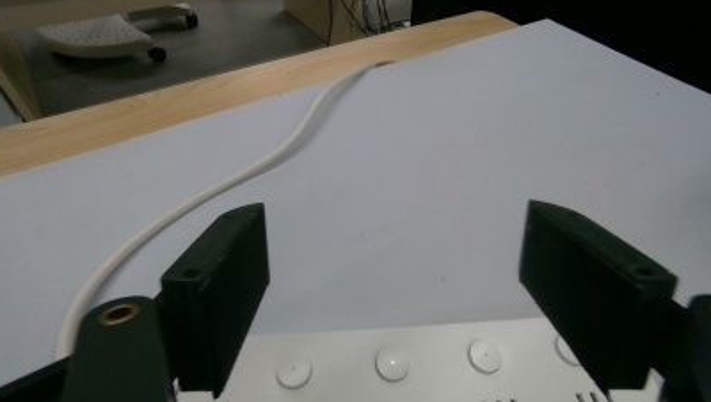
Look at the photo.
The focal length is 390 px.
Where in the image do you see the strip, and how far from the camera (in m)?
<404, 365>, 0.164 metres
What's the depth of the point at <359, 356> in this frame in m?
0.166
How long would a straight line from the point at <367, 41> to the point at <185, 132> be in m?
0.264
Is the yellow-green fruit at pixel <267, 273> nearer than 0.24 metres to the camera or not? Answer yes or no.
No yellow-green fruit in this image.
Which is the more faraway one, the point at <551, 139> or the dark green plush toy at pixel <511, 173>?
Not in frame.
